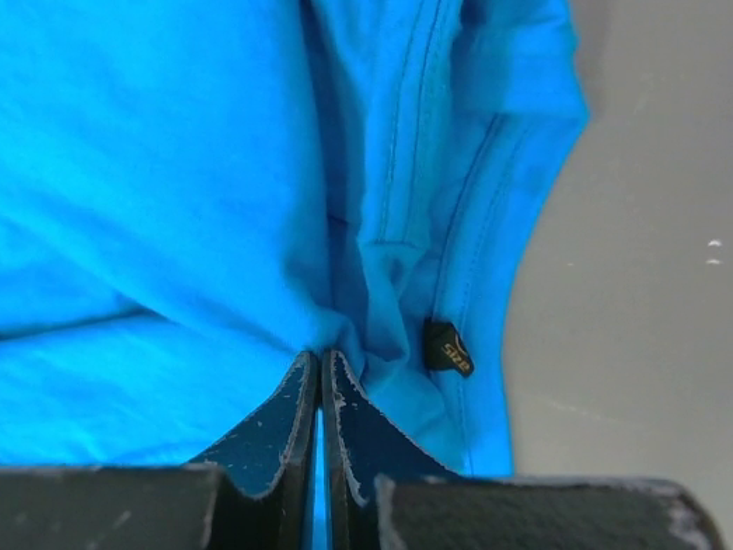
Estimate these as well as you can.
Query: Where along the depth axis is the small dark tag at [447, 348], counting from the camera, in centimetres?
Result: It's roughly 17.2 centimetres from the lens.
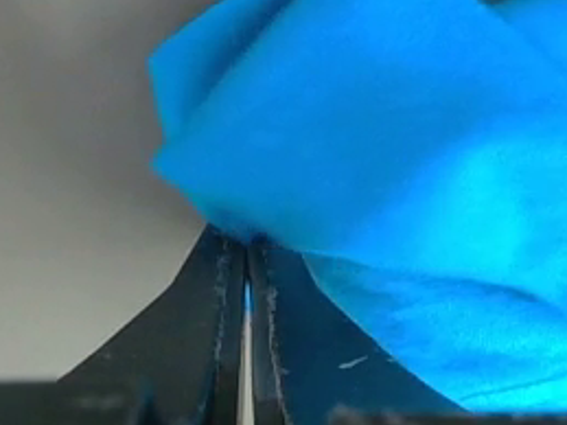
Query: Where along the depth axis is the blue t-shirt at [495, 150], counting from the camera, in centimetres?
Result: It's roughly 12.7 centimetres from the lens.
